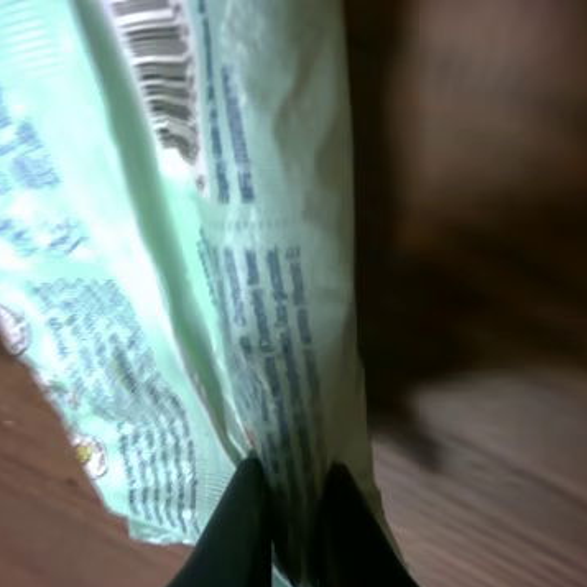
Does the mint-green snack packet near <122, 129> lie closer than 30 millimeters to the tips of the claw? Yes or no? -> no
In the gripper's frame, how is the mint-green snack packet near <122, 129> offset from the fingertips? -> left 30 millimeters, up 60 millimeters and forward 17 millimeters
